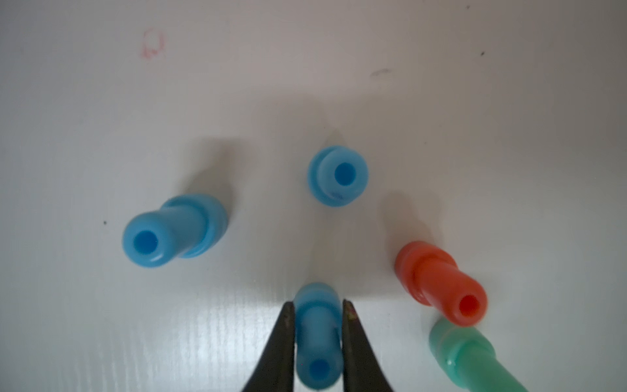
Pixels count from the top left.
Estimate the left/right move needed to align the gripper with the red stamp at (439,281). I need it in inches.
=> right: 2.0 inches
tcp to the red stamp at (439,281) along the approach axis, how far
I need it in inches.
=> 0.2 inches
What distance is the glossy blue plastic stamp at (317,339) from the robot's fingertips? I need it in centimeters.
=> 1.3 centimeters
